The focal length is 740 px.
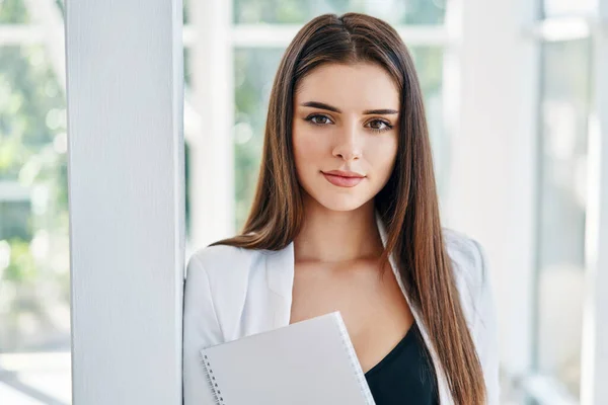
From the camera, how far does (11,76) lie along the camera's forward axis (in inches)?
138

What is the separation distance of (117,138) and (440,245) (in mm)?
685

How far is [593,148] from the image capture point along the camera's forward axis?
2176mm

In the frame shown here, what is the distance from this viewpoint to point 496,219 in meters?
3.34

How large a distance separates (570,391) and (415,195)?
5.08 ft

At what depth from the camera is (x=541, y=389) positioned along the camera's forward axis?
2.95m

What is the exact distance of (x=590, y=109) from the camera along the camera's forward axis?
7.85ft

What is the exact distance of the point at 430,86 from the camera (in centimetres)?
363

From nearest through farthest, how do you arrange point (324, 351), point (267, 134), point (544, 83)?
point (324, 351) < point (267, 134) < point (544, 83)

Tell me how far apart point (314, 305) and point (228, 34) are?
236 cm

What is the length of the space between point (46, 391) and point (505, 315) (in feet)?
6.37

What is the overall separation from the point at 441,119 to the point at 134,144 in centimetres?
279

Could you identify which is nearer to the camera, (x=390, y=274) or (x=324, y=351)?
(x=324, y=351)

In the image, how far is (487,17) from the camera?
3.36 metres

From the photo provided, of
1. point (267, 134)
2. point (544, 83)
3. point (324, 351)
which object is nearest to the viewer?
point (324, 351)

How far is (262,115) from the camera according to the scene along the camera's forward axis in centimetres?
361

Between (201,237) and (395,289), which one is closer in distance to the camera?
(395,289)

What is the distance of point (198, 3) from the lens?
3445 mm

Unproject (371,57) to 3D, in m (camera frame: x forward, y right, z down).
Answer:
(1.34, 0.12, -0.26)

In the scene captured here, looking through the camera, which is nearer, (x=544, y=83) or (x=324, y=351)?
(x=324, y=351)

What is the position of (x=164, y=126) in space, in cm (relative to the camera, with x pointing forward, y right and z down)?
(107, -20, -11)

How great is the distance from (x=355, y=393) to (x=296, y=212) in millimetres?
396

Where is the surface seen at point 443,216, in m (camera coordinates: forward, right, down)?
(3.45, 0.65, 0.06)
